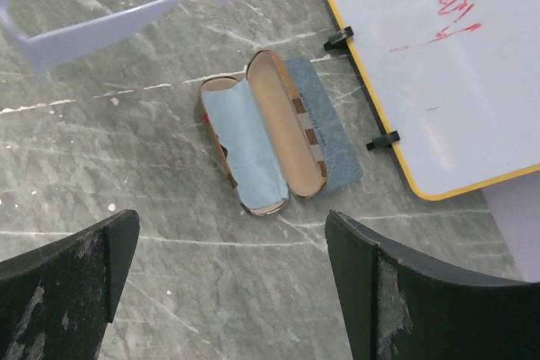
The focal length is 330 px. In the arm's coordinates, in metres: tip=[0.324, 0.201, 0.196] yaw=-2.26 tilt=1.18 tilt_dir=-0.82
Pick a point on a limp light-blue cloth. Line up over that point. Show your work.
Limp light-blue cloth: pixel (230, 105)
Going straight down, the gripper lands at: (181, 250)
Gap right in the picture: about 0.044 m
Gap up in the picture: about 0.156 m
Picture right, in the arm's axes = (cos(yaw), sin(yaw)) = (cos(-2.26), sin(-2.26)) = (-0.636, -0.772)
Picture up, in the arm's axes = (-sin(yaw), cos(yaw)) = (0.772, -0.636)
Move = gap right * picture right + gap up * picture up = 0.044 * (-0.636, -0.772) + 0.156 * (0.772, -0.636) = (0.092, -0.133) m
Goal = tip + move = (0.324, 0.201) + (0.092, -0.133) = (0.416, 0.068) m
Distance to move = sqrt(0.092^2 + (-0.133)^2) = 0.162 m
Lined up before moving (within 0.02 m)? 0.162 >= 0.02, so no
